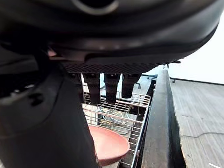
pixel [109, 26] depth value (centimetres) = 4.9
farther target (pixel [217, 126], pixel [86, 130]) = pixel [217, 126]
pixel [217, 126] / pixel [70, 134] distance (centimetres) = 160.8
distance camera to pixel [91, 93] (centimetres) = 16.5
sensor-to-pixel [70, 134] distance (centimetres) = 6.3
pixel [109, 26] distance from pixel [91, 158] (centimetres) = 7.2
